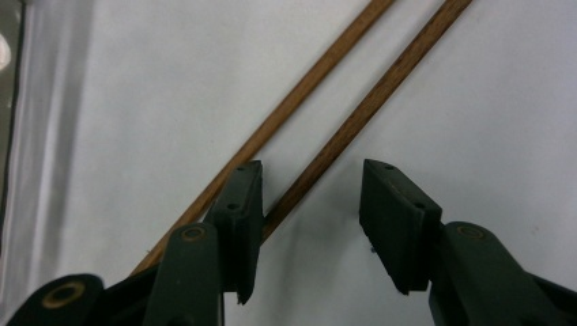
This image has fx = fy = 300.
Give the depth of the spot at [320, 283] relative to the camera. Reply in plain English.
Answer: From the lens, the spot at [320, 283] is about 113 mm away.
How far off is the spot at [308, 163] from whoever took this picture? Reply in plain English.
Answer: The estimated depth of the spot at [308, 163] from the camera is 109 mm.
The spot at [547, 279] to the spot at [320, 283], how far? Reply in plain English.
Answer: The straight-line distance between the spot at [547, 279] and the spot at [320, 283] is 82 mm.
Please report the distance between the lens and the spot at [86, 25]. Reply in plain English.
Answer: From where the picture was taken, the spot at [86, 25] is about 111 mm away.
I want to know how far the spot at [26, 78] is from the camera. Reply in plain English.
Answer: From the lens, the spot at [26, 78] is about 114 mm away.
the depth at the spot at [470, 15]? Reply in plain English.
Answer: The spot at [470, 15] lies at roughly 101 mm from the camera.
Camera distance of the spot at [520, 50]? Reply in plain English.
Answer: Along the camera's viewing axis, the spot at [520, 50] is 100 mm out.
